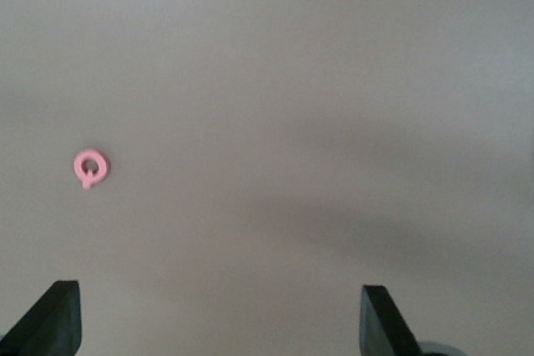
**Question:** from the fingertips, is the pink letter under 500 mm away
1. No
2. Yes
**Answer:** 2

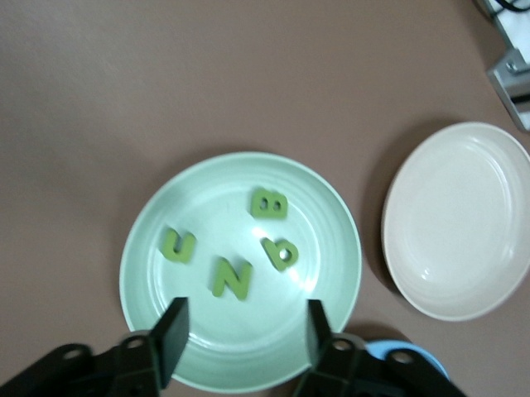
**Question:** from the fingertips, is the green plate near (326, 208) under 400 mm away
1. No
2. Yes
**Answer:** 2

